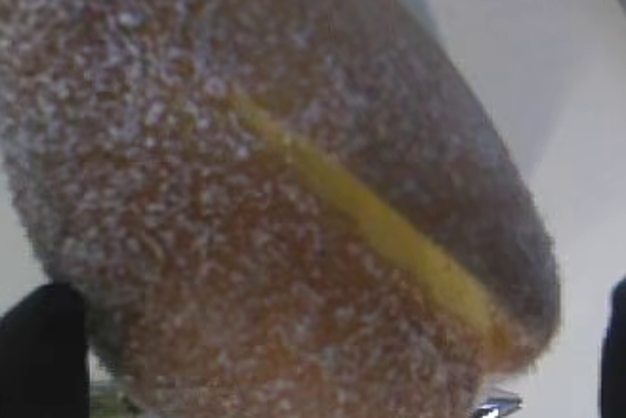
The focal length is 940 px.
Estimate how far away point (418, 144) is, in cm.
10.8
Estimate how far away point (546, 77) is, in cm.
17.5
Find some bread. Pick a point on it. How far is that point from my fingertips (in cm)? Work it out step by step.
Where the fingertips would meet: pixel (347, 348), depth ≈ 12.0 cm
Bread: pixel (262, 229), depth ≈ 10.3 cm
Forward = object depth − fingertip depth = 10.3 − 12.0 = -1.7 cm
Right of the fingertips ≈ -1.0 cm
Down from the fingertips ≈ -1.8 cm
Total distance = √(forward² + right² + down²) = √((-1.7)² + (-1.0)² + (-1.8)²) = 2.7 cm
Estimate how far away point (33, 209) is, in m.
0.106
